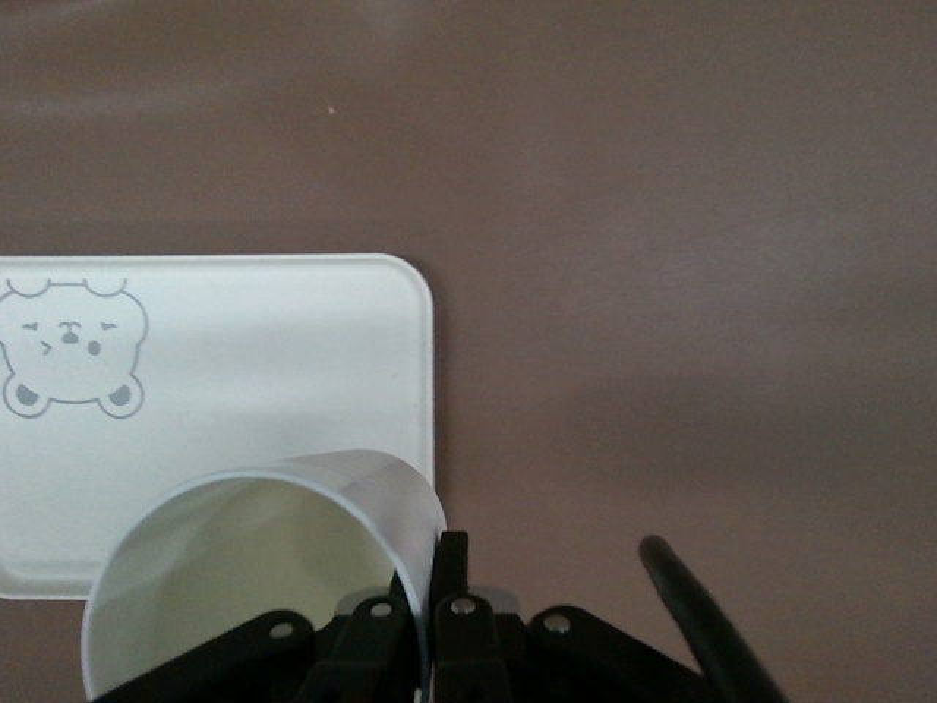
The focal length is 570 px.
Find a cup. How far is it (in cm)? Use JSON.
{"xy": [303, 533], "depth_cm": 21.4}
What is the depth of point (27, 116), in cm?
35.1
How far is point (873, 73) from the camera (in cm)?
33.1
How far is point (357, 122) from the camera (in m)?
0.344
